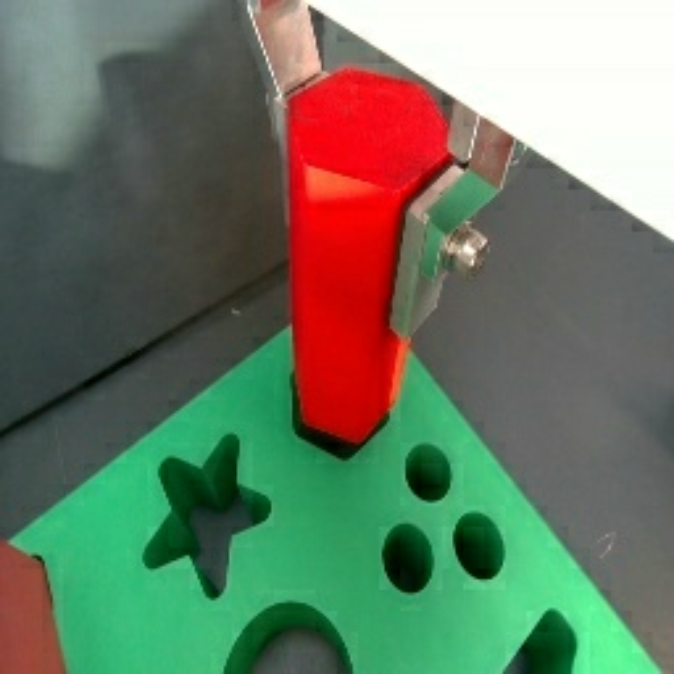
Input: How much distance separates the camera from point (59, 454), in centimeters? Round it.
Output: 26
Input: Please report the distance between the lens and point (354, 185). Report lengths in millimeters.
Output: 107
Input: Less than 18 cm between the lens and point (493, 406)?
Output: No
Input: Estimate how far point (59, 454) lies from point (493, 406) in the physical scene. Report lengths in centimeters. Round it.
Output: 28
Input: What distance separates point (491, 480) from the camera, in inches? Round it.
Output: 8
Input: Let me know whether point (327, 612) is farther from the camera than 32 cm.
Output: No
